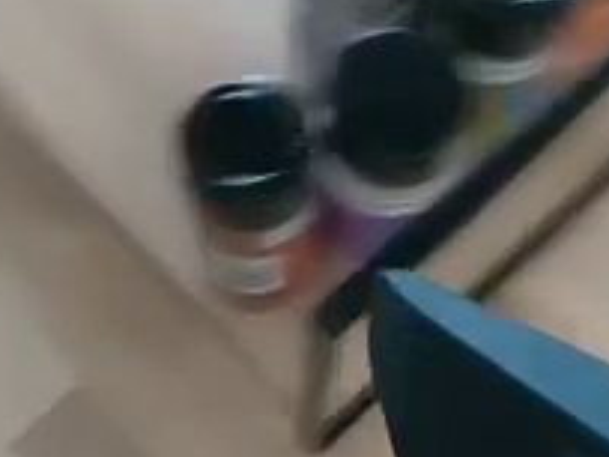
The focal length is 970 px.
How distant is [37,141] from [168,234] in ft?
0.352

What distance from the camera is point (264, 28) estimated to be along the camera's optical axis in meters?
0.447

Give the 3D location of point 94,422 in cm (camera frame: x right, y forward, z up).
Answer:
(-9.1, 41.8, -8.4)

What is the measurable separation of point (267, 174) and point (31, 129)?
0.172 meters

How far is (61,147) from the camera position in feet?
1.383

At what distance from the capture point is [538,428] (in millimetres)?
82

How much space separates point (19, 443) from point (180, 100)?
167mm

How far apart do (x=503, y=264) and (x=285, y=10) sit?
146 millimetres

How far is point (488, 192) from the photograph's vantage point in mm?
266

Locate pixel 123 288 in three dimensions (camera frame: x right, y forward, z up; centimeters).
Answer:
(-8.3, 44.1, -2.8)

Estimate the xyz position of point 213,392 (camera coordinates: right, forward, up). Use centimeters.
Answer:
(-4.1, 42.5, -7.0)

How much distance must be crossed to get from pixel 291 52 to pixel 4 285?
0.170 meters

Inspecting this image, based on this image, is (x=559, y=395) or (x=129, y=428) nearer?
(x=559, y=395)

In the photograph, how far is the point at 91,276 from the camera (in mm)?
443

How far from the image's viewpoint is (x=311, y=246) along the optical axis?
14.31 inches

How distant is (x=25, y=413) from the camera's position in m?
0.418

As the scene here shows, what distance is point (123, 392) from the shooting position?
423 mm

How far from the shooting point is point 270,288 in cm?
36.9
